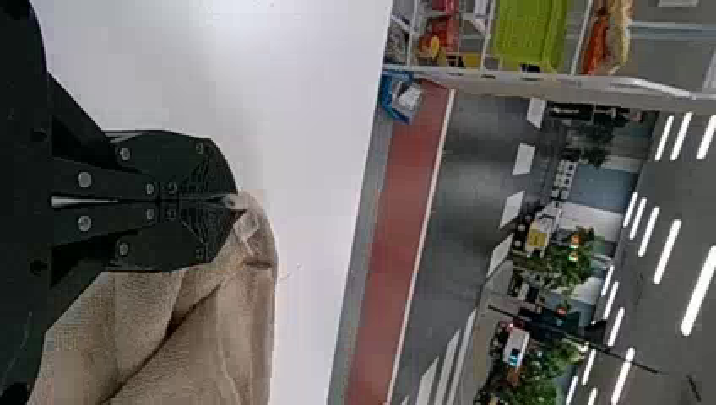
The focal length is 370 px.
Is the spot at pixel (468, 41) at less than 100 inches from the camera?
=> Yes
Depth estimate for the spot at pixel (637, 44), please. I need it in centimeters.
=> 151.1 centimeters
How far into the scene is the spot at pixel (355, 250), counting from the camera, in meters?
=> 2.177 meters
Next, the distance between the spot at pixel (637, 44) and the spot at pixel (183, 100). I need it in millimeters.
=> 1903 millimeters
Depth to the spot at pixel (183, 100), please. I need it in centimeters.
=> 22.9 centimeters
